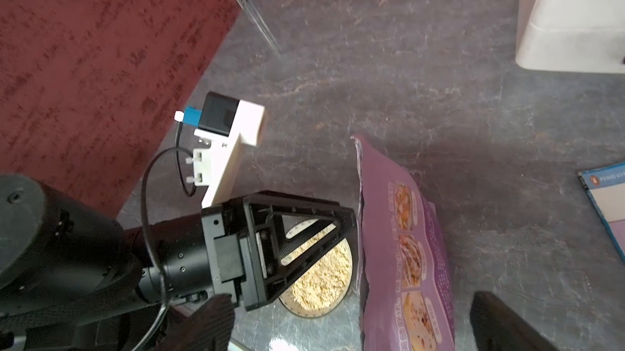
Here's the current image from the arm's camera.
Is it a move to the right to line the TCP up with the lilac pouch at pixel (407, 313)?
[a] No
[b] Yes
[b]
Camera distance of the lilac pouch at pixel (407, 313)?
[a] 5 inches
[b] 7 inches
[b]
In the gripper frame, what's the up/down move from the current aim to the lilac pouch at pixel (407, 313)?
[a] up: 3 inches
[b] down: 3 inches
[b]
